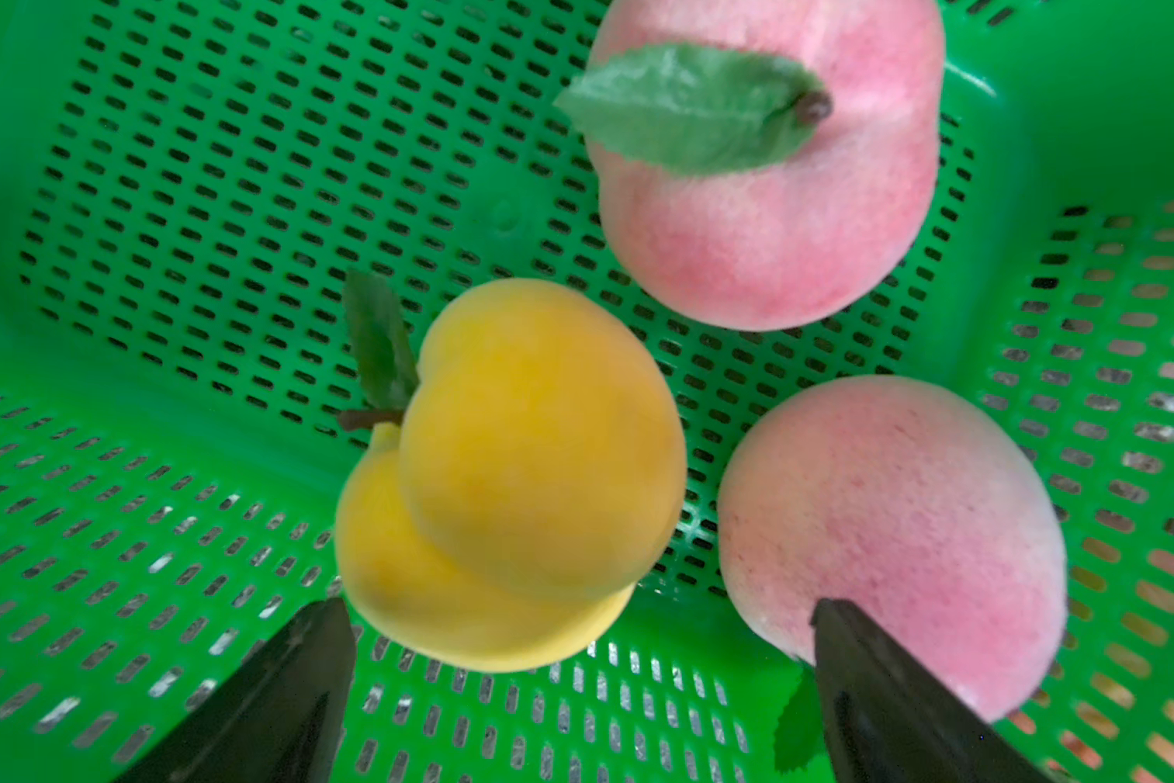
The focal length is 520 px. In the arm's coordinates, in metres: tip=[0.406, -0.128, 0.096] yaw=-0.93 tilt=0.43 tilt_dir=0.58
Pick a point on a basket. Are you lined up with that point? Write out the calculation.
Basket: pixel (193, 86)
Where the gripper would land: (578, 611)
Error right in the picture: about -0.117 m
Error up in the picture: about 0.118 m
Picture right, in the arm's axes = (cos(yaw), sin(yaw)) = (cos(-0.93), sin(-0.93)) = (0.598, -0.802)
Picture up, in the arm's axes = (-sin(yaw), cos(yaw)) = (0.802, 0.598)
Move = error right * picture right + error up * picture up = -0.117 * (0.598, -0.802) + 0.118 * (0.802, 0.598) = (0.025, 0.164) m
Goal = tip + move = (0.406, -0.128) + (0.025, 0.164) = (0.431, 0.036) m
Distance to move = sqrt(0.025^2 + 0.164^2) = 0.166 m
Lined up (within 0.02 m)? 0.166 >= 0.02, so no
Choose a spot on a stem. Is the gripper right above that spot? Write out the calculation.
Stem: pixel (814, 105)
Where the gripper would land: (578, 611)
Error right in the picture: about 0.041 m
Error up in the picture: about 0.087 m
Picture right, in the arm's axes = (cos(yaw), sin(yaw)) = (cos(-0.93), sin(-0.93)) = (0.598, -0.802)
Picture up, in the arm's axes = (-sin(yaw), cos(yaw)) = (0.802, 0.598)
Move = error right * picture right + error up * picture up = 0.041 * (0.598, -0.802) + 0.087 * (0.802, 0.598) = (0.094, 0.019) m
Goal = tip + move = (0.406, -0.128) + (0.094, 0.019) = (0.500, -0.109) m
Distance to move = sqrt(0.094^2 + 0.019^2) = 0.096 m
Lined up (within 0.02 m)? 0.096 >= 0.02, so no
